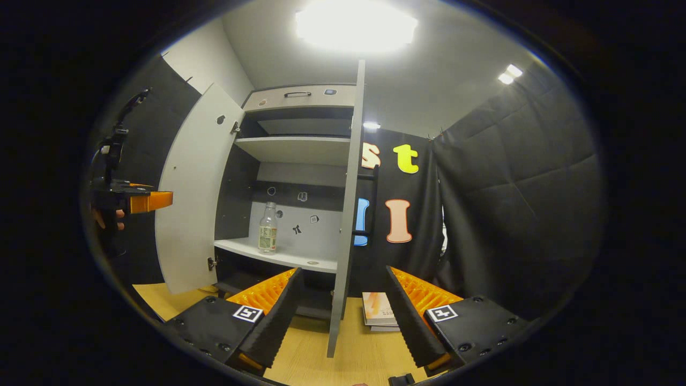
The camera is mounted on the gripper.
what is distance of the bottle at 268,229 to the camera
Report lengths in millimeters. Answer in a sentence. The distance from the camera to the bottle at 268,229 is 501mm.
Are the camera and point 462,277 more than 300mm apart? yes
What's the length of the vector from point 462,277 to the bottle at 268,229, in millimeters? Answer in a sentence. Measured in 3D, the distance from point 462,277 to the bottle at 268,229 is 1009mm.
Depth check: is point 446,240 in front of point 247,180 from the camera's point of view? no
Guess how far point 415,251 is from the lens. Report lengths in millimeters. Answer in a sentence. The distance between the lens and point 415,251 is 963mm.
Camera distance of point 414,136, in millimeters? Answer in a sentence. The camera depth at point 414,136 is 1286mm.
